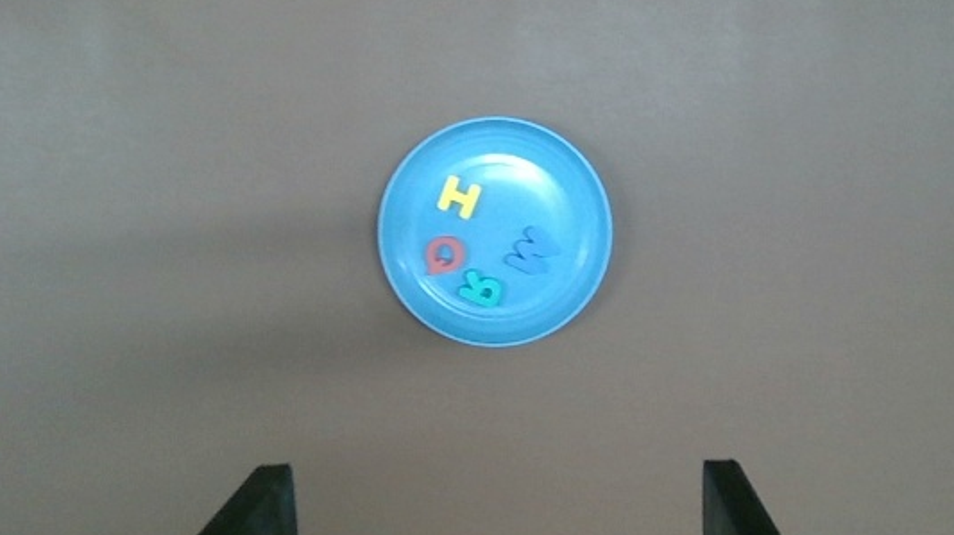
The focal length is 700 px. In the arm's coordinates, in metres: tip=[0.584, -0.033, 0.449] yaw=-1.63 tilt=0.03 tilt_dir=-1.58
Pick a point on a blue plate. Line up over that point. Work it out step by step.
Blue plate: at (496, 226)
Spot straight below the gripper: (512, 229)
Gap right in the image ~ -0.014 m
Gap up in the image ~ 0.003 m
Image right, in the arm's axes = (cos(yaw), sin(yaw)) = (cos(-1.63), sin(-1.63)) = (-0.059, -0.998)
Image up, in the arm's axes = (-sin(yaw), cos(yaw)) = (0.998, -0.059)
Move = gap right * image right + gap up * image up = -0.014 * (-0.059, -0.998) + 0.003 * (0.998, -0.059) = (0.004, 0.014) m
Target = tip + move = (0.584, -0.033) + (0.004, 0.014) = (0.588, -0.019) m
Length of the move = sqrt(0.004**2 + 0.014**2) = 0.015 m
Lined up to begin with (within 0.02 m)? 0.015 < 0.02, so yes
